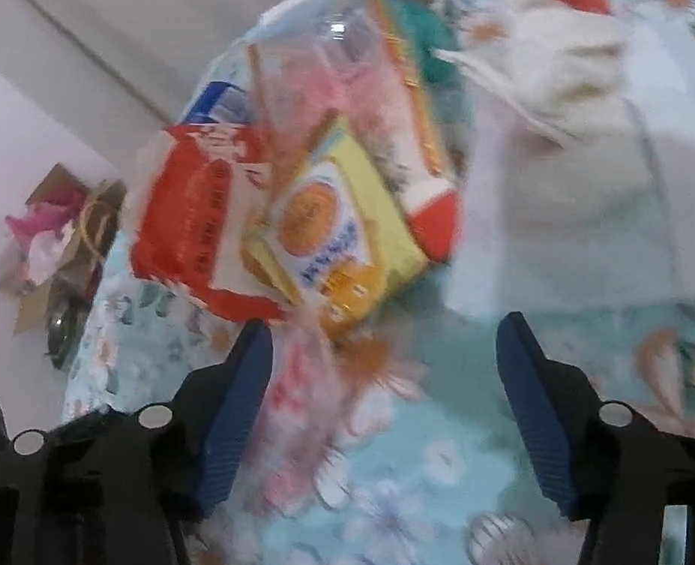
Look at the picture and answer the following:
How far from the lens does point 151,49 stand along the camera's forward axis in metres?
1.279

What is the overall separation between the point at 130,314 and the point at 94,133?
3.916 feet

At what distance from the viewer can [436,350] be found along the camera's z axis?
7.69 inches

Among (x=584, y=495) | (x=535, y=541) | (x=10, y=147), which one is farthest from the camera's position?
(x=10, y=147)

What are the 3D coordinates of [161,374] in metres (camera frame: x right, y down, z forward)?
(-0.136, 0.070, 0.317)

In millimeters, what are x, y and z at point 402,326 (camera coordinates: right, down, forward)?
(25, 20, 211)

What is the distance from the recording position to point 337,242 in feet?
0.749

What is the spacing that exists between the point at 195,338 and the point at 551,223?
24.0cm

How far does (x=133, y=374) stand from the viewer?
1.118 ft

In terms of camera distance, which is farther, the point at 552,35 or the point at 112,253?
the point at 112,253

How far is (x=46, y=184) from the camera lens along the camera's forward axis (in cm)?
130.5

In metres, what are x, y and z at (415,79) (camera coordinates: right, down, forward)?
(0.032, -0.094, 0.200)

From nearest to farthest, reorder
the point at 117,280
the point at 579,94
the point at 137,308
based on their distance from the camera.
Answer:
the point at 579,94 < the point at 137,308 < the point at 117,280

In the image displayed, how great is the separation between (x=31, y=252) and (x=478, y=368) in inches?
62.79

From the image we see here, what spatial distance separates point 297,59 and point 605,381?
0.837ft

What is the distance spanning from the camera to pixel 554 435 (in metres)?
0.078

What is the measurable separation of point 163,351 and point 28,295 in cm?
146.1

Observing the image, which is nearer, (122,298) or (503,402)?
(503,402)

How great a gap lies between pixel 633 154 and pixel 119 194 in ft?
5.060

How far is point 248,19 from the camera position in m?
1.205

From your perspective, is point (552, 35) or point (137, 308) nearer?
point (552, 35)

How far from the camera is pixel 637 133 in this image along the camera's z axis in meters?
0.168

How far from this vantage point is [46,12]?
1.090 meters
